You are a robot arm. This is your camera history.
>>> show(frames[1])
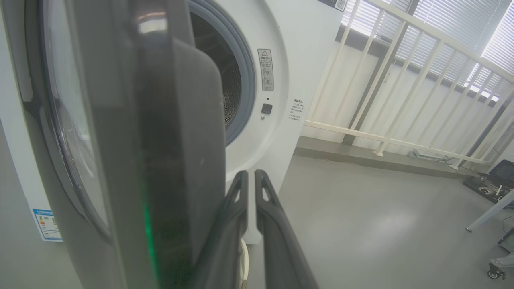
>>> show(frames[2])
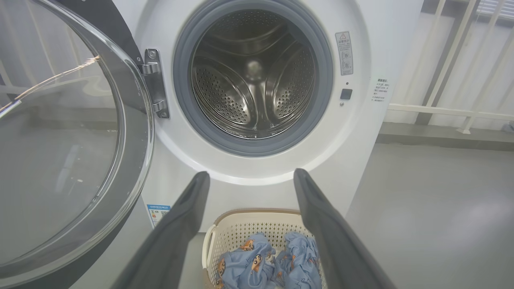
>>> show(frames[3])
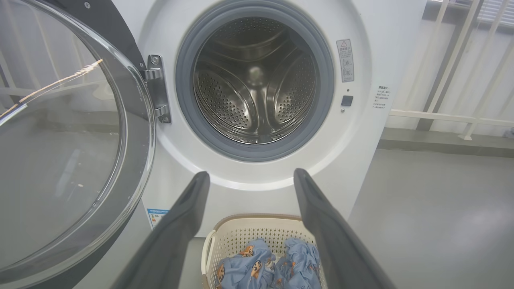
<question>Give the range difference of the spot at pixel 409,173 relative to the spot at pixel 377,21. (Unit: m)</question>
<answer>With the spot at pixel 377,21 set to zero depth, the spot at pixel 409,173 sits at 0.75 m.</answer>
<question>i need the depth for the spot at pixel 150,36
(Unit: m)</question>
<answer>Seen from the camera, the spot at pixel 150,36 lies at a depth of 0.37 m.</answer>
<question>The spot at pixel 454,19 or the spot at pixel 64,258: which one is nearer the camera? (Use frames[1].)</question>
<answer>When the spot at pixel 454,19 and the spot at pixel 64,258 are compared by distance to the camera, the closer is the spot at pixel 64,258.</answer>
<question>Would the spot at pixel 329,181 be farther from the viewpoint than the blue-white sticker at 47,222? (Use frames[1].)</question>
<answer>yes</answer>
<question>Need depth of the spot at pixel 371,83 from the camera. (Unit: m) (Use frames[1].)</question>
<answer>The camera is separated from the spot at pixel 371,83 by 1.49 m.</answer>
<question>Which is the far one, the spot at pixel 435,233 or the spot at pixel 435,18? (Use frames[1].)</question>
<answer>Out of the spot at pixel 435,233 and the spot at pixel 435,18, the one further from the camera is the spot at pixel 435,18.</answer>
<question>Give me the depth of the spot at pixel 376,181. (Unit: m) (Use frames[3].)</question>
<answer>From where the picture was taken, the spot at pixel 376,181 is about 1.00 m away.</answer>
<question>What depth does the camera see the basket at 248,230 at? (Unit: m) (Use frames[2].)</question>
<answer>Along the camera's viewing axis, the basket at 248,230 is 0.58 m out.</answer>
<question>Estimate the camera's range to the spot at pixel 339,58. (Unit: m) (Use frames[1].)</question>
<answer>Seen from the camera, the spot at pixel 339,58 lies at a depth of 1.38 m.</answer>
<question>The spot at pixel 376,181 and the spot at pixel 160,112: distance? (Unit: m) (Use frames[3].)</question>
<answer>In the real scene, the spot at pixel 376,181 and the spot at pixel 160,112 are separated by 1.03 m, point to point.</answer>
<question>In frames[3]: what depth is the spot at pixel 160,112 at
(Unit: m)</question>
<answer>The spot at pixel 160,112 lies at roughly 0.42 m from the camera.</answer>
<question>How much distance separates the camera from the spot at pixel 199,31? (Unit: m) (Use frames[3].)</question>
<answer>The spot at pixel 199,31 appears at a camera distance of 0.37 m.</answer>
